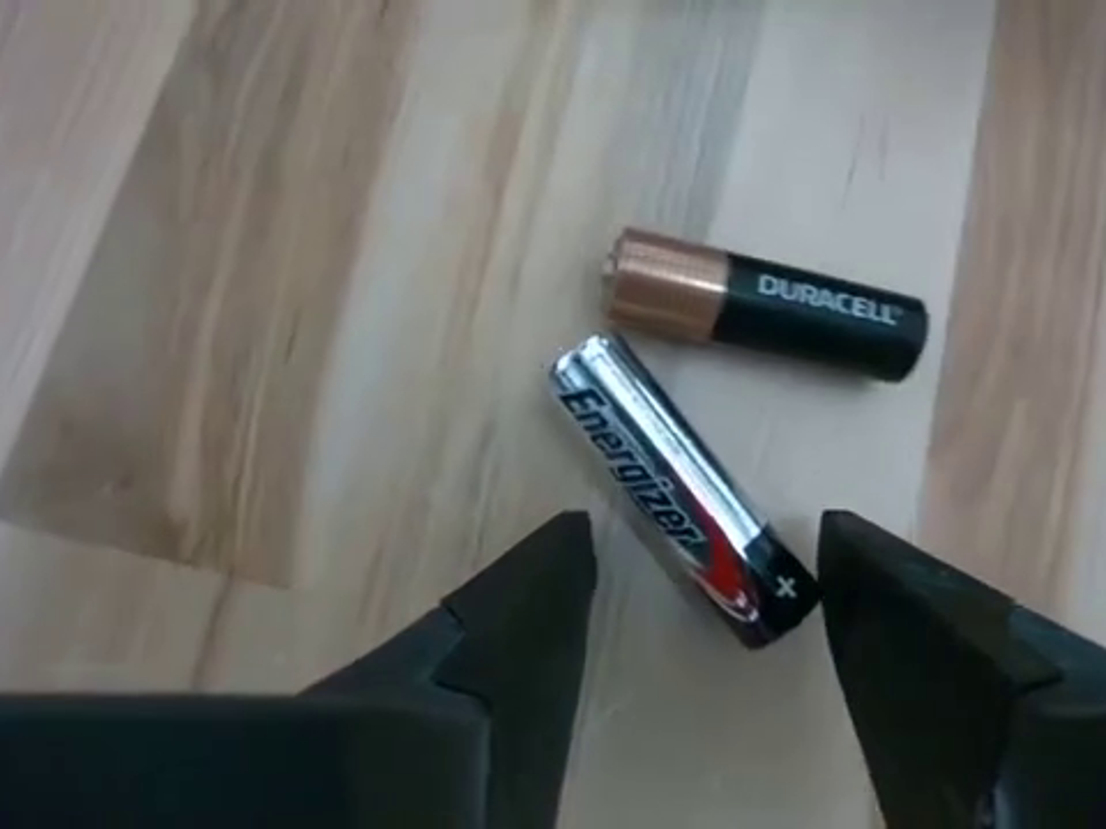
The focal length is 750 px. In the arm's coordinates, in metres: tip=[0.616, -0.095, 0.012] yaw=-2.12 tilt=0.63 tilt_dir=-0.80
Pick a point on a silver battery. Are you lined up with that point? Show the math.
Silver battery: pixel (683, 489)
Going straight down, the gripper lands at: (700, 545)
Gap right in the image ≈ -0.006 m
Gap up in the image ≈ 0.007 m
Image right, in the arm's axes = (cos(yaw), sin(yaw)) = (cos(-2.12), sin(-2.12)) = (-0.522, -0.853)
Image up, in the arm's axes = (-sin(yaw), cos(yaw)) = (0.853, -0.522)
Move = gap right × image right + gap up × image up = -0.006 × (-0.522, -0.853) + 0.007 × (0.853, -0.522) = (0.009, 0.001) m
New position = tip + move = (0.616, -0.095) + (0.009, 0.001) = (0.625, -0.094) m
Distance to move = √(0.009² + 0.001²) = 0.009 m
Lined up (within 0.02 m)? 0.009 < 0.02, so yes
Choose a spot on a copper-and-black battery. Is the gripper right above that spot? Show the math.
Copper-and-black battery: pixel (770, 305)
Going straight down, the gripper lands at: (700, 545)
Gap right in the image ≈ 0.008 m
Gap up in the image ≈ 0.034 m
Image right, in the arm's axes = (cos(yaw), sin(yaw)) = (cos(-2.12), sin(-2.12)) = (-0.522, -0.853)
Image up, in the arm's axes = (-sin(yaw), cos(yaw)) = (0.853, -0.522)
Move = gap right × image right + gap up × image up = 0.008 × (-0.522, -0.853) + 0.034 × (0.853, -0.522) = (0.025, -0.025) m
New position = tip + move = (0.616, -0.095) + (0.025, -0.025) = (0.641, -0.120) m
Distance to move = √(0.025² + (-0.025)²) = 0.035 m
Lined up (within 0.02 m)? 0.035 ≥ 0.02, so no
